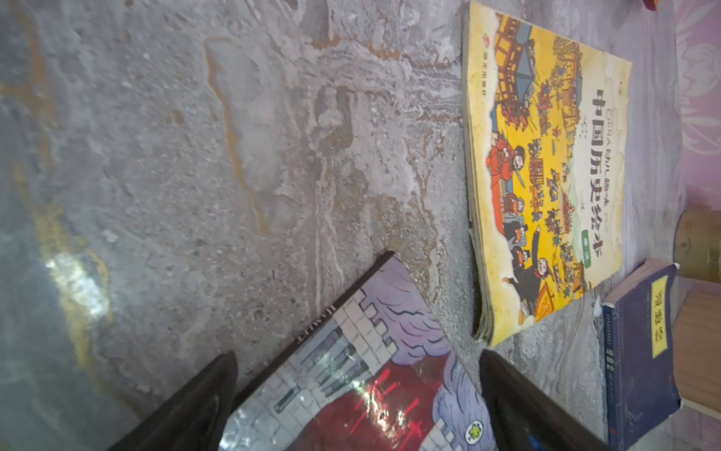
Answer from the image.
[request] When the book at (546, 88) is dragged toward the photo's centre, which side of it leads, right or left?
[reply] left
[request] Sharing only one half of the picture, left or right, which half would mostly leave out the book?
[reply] left
